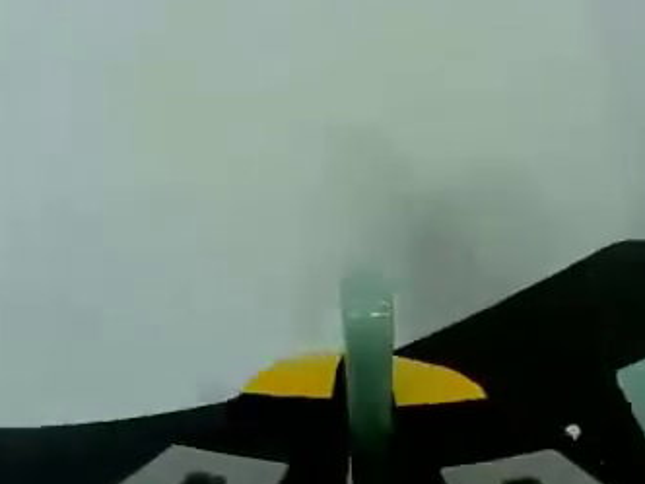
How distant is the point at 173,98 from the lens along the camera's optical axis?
39.9 cm

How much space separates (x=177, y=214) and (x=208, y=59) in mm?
171

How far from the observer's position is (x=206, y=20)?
39.5 centimetres

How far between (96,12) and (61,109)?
0.115 m

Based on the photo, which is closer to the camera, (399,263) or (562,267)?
(399,263)

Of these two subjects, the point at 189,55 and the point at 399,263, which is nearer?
the point at 189,55

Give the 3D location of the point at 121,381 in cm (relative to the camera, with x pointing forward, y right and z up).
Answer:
(41.5, -23.1, -16.9)

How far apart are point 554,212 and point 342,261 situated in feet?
1.215

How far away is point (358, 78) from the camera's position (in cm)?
45.9

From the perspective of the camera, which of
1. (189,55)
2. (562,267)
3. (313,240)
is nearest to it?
(189,55)

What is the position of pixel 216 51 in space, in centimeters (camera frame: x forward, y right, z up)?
(40.4, -12.1, 20.2)

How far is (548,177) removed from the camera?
57.6 cm

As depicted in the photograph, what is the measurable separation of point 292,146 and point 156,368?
29.7cm

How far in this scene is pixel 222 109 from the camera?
1.365 feet

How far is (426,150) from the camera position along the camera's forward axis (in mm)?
499

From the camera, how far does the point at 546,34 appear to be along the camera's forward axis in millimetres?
547

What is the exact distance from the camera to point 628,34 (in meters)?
0.508
